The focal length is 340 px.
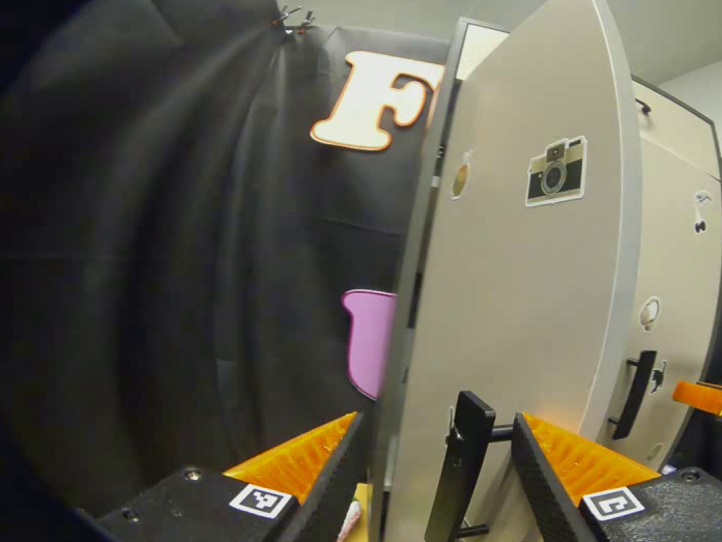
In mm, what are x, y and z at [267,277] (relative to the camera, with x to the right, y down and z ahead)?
(-193, 14, 664)

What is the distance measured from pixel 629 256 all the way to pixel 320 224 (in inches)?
23.27

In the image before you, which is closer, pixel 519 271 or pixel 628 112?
pixel 628 112

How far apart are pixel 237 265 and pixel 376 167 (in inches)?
13.99

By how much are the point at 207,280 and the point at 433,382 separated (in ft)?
1.61

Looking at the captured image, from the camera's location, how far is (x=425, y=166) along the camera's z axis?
0.33 meters

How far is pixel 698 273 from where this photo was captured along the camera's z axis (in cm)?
29.3

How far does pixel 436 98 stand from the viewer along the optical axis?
1.084ft

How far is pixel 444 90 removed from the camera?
32.8 centimetres

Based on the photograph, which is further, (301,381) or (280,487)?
(301,381)

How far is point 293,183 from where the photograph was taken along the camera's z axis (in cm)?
65.2

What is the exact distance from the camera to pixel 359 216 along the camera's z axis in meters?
0.65

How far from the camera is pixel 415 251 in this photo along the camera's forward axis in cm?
33.2

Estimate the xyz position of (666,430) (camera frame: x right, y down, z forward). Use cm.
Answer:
(45.3, 29.9, 29.2)

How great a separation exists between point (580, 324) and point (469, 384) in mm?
111

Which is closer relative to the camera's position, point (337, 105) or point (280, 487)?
point (280, 487)

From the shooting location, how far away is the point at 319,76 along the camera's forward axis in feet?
2.13
